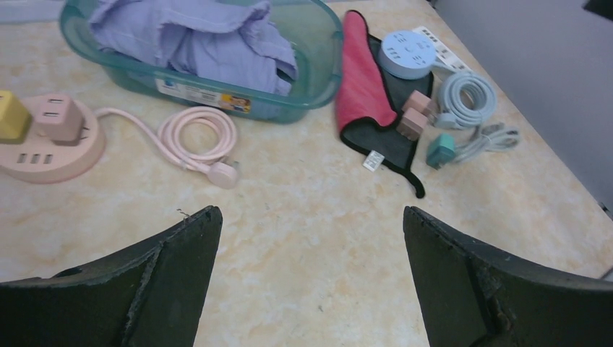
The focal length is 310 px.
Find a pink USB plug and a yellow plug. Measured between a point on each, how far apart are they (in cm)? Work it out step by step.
Pink USB plug: pixel (58, 117), depth ≈ 32.6 cm
Yellow plug: pixel (16, 118), depth ≈ 32.5 cm
Offset in the image plane ≈ 4.3 cm
Depth offset = 32.6 − 32.5 = 0.1 cm
Distance = √(offset in the image plane² + depth offset²) = √(4.3² + 0.1²) = 4.3 cm
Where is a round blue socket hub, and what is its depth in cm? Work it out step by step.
Location: (407, 52)
Edge pixels: (380, 47), (433, 62)
Apparent span = √((433 − 380)² + (62 − 47)²) = 55 px
Actual span ≈ 10.7 cm
Distance from the camera = focal length × actual span ÷ apparent span = 310 × 10.7 ÷ 55 = 60.3 cm
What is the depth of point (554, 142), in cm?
69.3
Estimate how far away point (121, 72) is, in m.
0.397
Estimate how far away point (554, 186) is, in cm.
58.9
